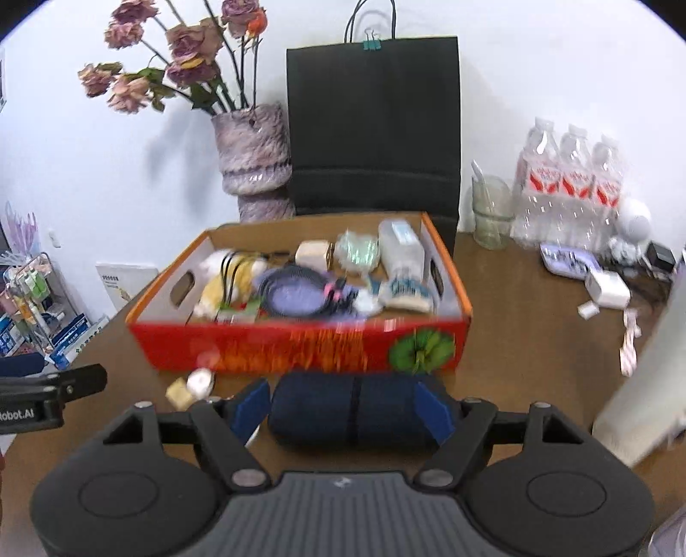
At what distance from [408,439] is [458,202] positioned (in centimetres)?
32.8

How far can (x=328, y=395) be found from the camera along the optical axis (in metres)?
0.242

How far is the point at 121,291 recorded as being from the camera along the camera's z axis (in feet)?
3.296

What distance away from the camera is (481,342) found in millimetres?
316

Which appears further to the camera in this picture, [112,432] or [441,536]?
[112,432]

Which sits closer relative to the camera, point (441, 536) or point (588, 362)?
point (441, 536)

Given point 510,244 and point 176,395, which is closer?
point 176,395

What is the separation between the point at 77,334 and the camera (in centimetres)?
114.9

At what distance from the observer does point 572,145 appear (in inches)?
14.34

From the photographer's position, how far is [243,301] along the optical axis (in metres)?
0.347

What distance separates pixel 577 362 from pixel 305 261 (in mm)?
360

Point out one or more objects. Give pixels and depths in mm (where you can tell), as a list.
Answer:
- glass (491, 211)
- white charger (606, 289): 327 mm
- dark blue rolled pouch (355, 408): 228 mm

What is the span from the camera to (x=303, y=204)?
48.6 centimetres

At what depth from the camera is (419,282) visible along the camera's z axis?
0.379 meters

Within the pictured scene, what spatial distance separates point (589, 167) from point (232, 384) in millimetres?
595

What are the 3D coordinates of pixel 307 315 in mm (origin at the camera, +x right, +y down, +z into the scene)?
(-41, 8, 346)

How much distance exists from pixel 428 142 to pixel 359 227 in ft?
0.511

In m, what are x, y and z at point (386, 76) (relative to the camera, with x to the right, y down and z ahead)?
(0.056, -0.310, 0.341)
